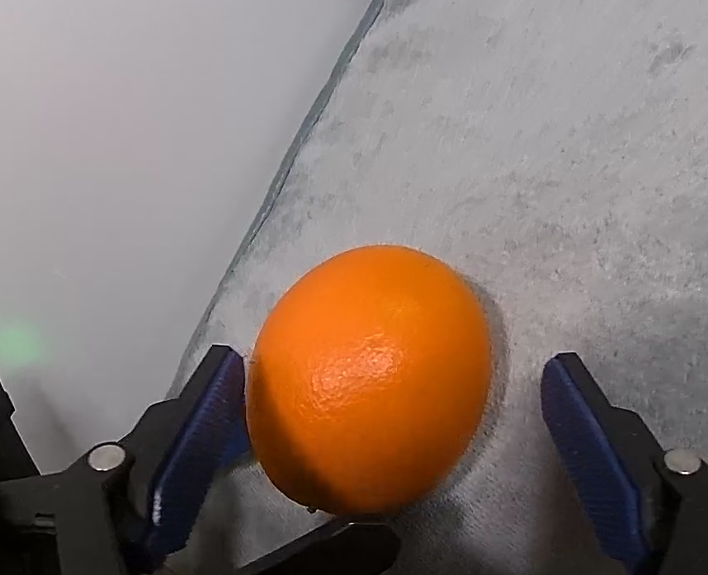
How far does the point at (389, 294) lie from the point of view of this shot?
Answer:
119 millimeters
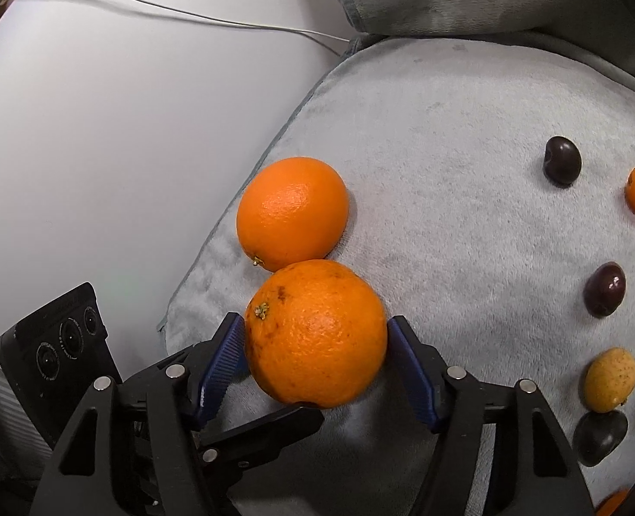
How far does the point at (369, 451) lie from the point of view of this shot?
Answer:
106 millimeters
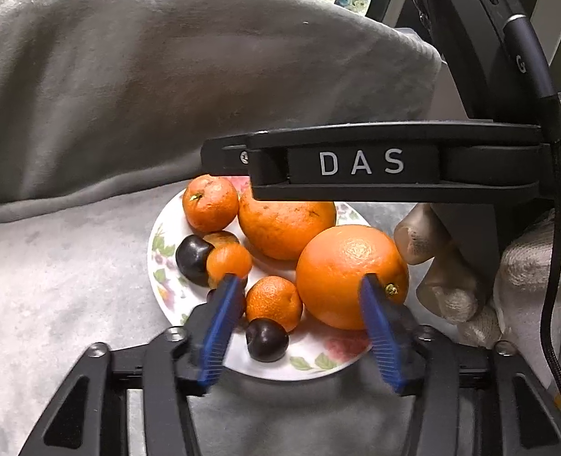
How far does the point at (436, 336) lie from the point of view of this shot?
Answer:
75 millimeters
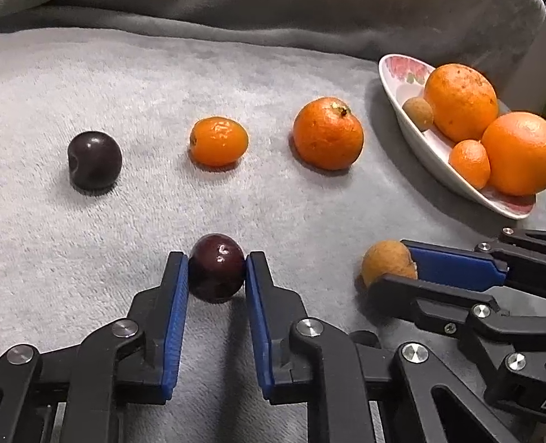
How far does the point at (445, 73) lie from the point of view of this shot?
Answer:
248 millimeters
